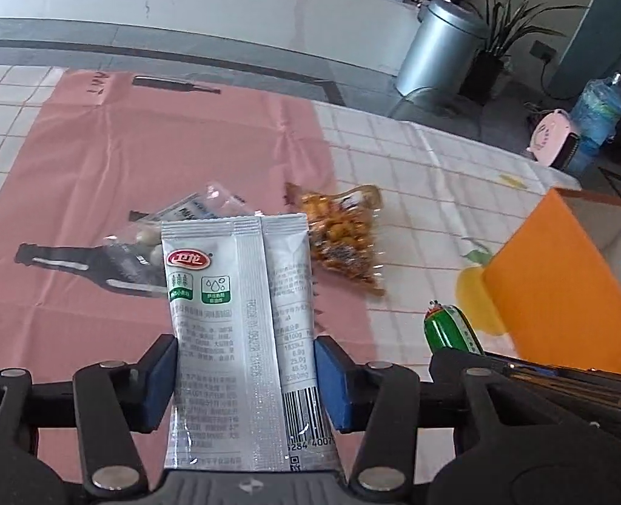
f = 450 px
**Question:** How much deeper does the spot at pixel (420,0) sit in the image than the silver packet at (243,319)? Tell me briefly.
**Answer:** By about 1442 mm.

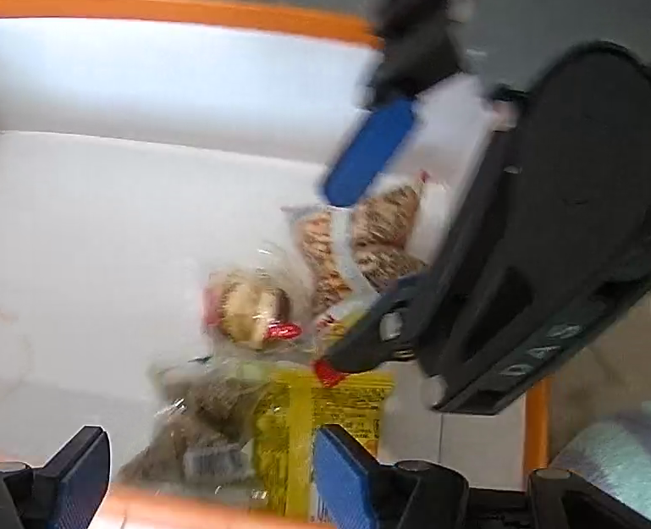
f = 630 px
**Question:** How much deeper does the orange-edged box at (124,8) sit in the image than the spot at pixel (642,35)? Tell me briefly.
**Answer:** By about 178 mm.

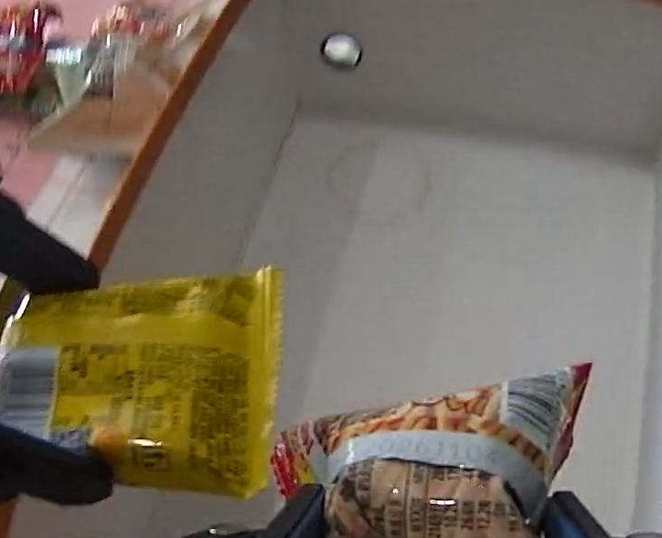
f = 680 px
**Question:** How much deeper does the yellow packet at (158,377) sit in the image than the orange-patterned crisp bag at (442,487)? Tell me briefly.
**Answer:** By about 53 mm.

